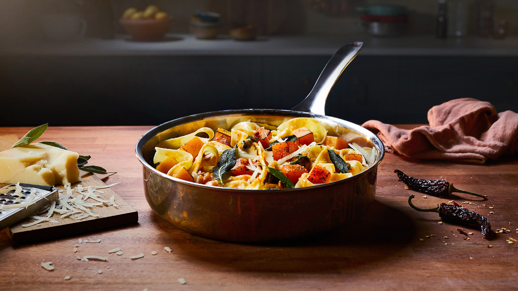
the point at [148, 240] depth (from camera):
55 cm.
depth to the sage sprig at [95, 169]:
67 cm.
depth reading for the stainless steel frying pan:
50 cm.
